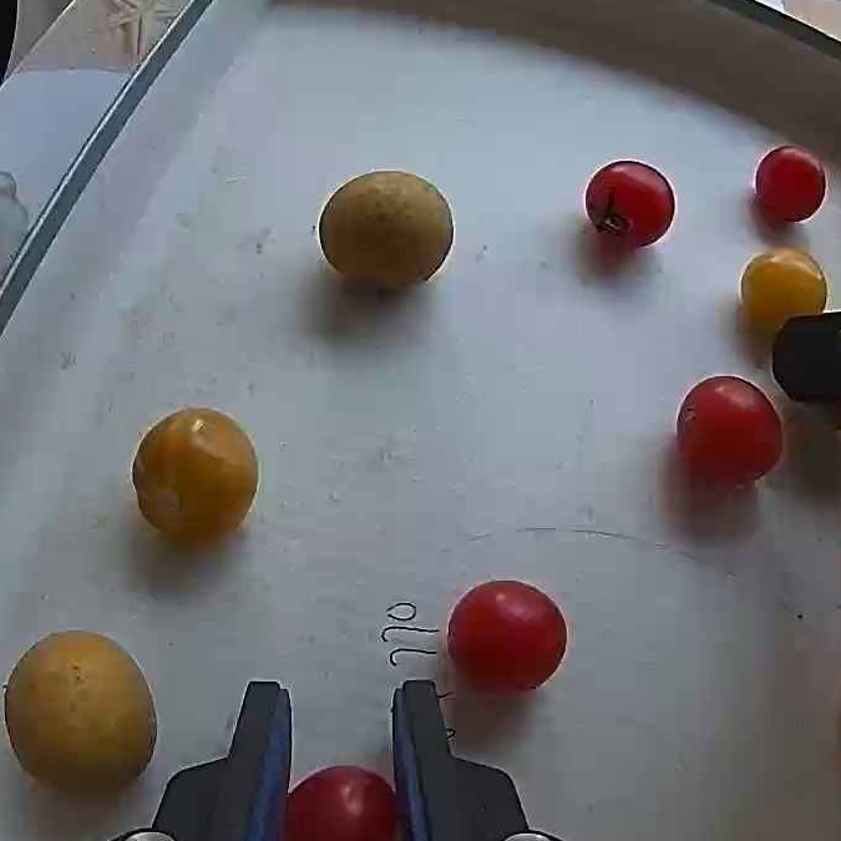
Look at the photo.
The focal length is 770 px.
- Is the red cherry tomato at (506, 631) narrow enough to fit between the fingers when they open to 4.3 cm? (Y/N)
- Y
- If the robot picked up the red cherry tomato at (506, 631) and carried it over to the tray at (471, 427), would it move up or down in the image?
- up
